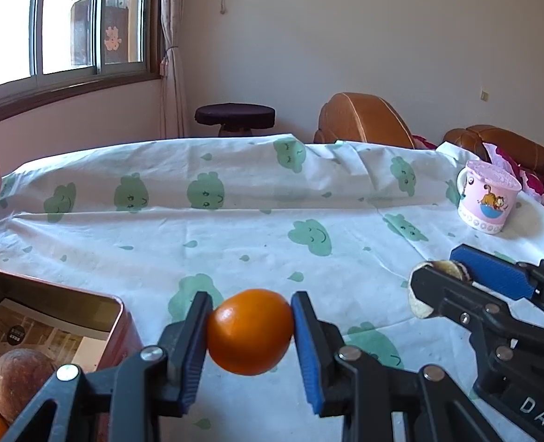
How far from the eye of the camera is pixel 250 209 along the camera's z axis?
33.4cm

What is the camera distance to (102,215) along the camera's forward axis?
0.933 feet

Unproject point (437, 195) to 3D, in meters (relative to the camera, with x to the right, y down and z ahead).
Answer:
(0.268, -0.042, 0.404)

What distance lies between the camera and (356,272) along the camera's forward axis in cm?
24.9

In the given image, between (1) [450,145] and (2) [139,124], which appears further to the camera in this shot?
(2) [139,124]

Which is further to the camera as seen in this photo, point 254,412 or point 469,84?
point 469,84

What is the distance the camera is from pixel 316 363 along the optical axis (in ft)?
0.246

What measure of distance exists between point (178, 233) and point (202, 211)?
0.050 meters

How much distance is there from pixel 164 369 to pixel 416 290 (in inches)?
4.80

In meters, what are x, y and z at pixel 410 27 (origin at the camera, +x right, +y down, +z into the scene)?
(1.226, -1.658, 1.821)

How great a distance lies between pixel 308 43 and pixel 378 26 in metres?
0.649

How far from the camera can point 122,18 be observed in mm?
1433

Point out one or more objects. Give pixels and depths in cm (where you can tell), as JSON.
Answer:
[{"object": "open tin box", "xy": [40, 291], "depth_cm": 14.3}, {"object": "table", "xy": [241, 217], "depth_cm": 31.6}, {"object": "dark stool", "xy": [234, 117], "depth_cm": 185.8}, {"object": "pink cartoon cup", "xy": [487, 200], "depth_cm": 32.2}, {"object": "brown round fruit", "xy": [19, 377]}]

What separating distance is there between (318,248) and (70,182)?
0.309 meters

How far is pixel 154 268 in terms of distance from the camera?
22.7 cm

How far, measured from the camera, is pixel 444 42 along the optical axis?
1824 mm

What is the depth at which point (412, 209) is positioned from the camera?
37.1 cm
